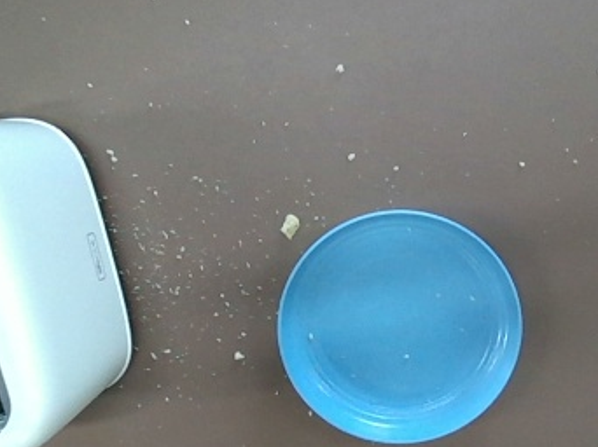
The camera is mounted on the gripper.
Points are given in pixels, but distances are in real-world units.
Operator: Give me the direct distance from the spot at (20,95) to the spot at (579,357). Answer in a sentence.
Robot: The distance separating the spot at (20,95) and the spot at (579,357) is roughly 20.0 inches.
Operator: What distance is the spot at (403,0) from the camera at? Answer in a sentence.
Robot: The spot at (403,0) appears at a camera distance of 20.7 inches.
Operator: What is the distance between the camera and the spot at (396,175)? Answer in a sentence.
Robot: The spot at (396,175) lies at roughly 21.5 inches from the camera.
